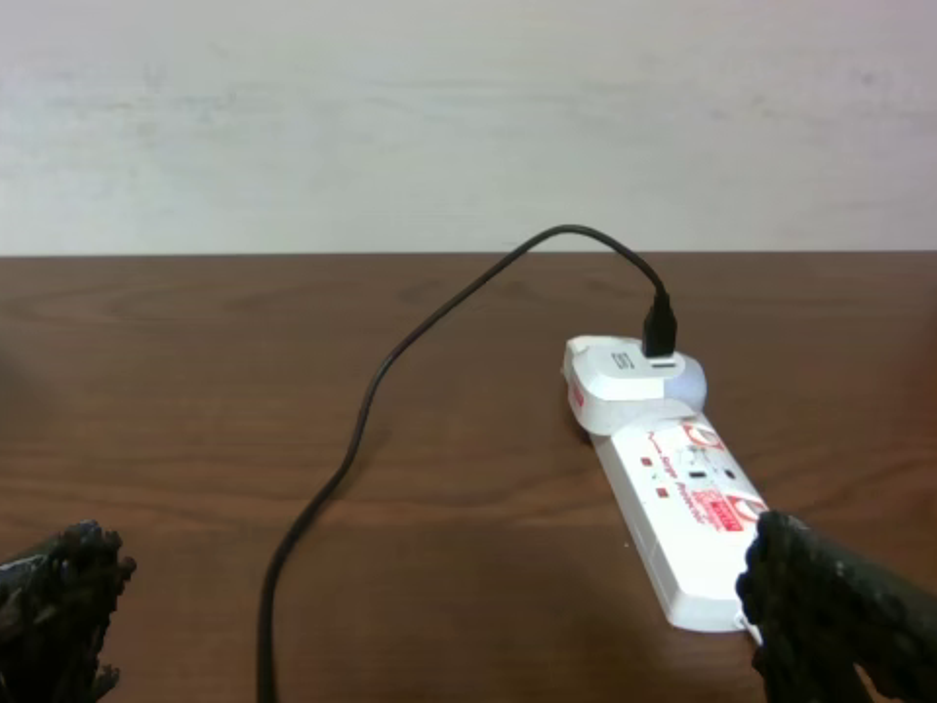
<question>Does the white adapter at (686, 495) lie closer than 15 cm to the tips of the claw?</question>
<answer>Nope</answer>
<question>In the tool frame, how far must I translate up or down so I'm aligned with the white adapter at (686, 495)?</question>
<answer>Down: 11.9 cm</answer>
